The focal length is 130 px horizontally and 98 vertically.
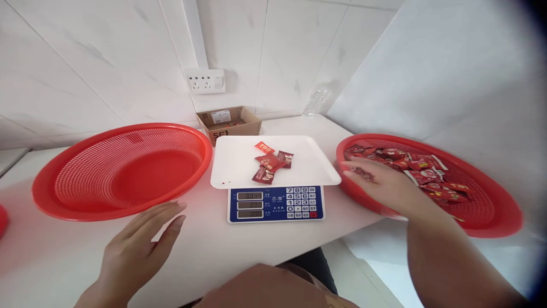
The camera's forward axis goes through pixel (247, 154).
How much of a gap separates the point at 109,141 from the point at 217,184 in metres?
0.37

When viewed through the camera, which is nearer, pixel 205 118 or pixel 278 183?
pixel 278 183

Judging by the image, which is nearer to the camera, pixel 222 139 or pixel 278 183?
pixel 278 183

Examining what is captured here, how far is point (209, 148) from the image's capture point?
0.35 meters

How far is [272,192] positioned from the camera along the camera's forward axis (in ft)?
1.04

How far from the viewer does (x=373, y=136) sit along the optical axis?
0.40 metres

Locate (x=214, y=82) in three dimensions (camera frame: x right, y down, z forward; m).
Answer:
(-0.106, -0.304, 0.429)

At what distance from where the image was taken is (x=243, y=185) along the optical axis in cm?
30.7

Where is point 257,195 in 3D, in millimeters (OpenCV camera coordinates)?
(23, 127, 316)

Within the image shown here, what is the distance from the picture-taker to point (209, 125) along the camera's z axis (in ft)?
1.90

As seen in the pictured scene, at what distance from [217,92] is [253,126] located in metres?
0.20

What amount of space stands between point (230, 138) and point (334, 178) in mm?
299

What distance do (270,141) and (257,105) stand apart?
29.4cm

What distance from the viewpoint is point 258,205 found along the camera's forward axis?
1.031 ft

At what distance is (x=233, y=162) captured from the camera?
33.9 cm

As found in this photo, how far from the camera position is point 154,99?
448 millimetres

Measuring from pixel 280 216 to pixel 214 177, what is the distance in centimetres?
19.7

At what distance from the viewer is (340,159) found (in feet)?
1.15

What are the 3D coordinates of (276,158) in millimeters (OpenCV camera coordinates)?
(69, 11, 325)

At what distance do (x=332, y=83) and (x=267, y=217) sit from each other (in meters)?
0.71
